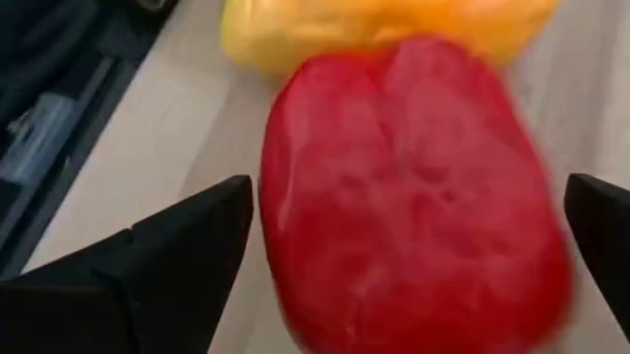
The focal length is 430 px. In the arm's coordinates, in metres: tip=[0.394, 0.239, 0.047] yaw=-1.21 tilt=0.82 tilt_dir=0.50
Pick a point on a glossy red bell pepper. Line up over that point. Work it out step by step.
Glossy red bell pepper: pixel (403, 190)
Going straight down, the gripper lands at: (407, 191)
Gap right in the picture ≈ 0.000 m
Gap up in the picture ≈ -0.005 m
Picture right, in the arm's axes = (cos(yaw), sin(yaw)) = (cos(-1.21), sin(-1.21)) = (0.353, -0.936)
Picture up, in the arm's axes = (-sin(yaw), cos(yaw)) = (0.936, 0.353)
Move = gap right × picture right + gap up × picture up = 0.000 × (0.353, -0.936) + (-0.005) × (0.936, 0.353) = (-0.005, -0.002) m
New position = tip + move = (0.394, 0.239) + (-0.005, -0.002) = (0.389, 0.237) m
Length of the move = √((-0.005)² + (-0.002)²) = 0.005 m
Lined up before the move (within 0.02 m)? 0.005 < 0.02, so yes
